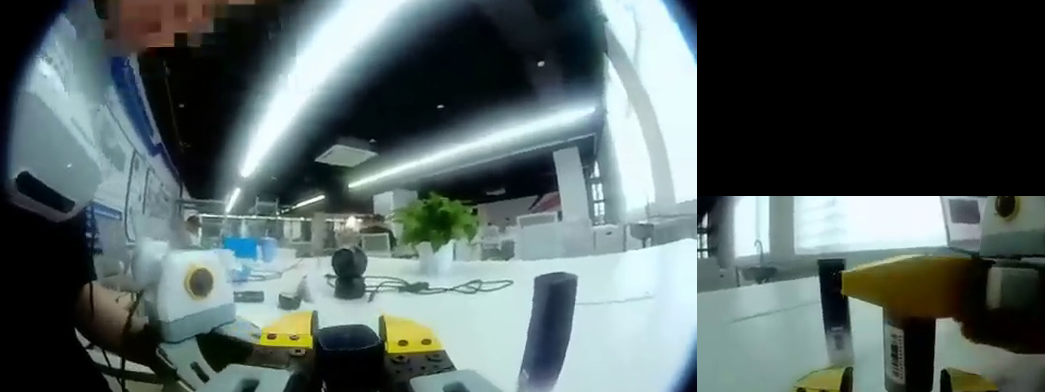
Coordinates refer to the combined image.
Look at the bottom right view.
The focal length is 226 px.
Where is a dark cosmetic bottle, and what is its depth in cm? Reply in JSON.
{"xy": [909, 358], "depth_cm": 10.8}
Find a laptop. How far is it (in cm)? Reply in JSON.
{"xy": [963, 217], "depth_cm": 97.6}
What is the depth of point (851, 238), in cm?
170.7
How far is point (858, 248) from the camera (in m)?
1.681
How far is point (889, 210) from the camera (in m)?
1.486
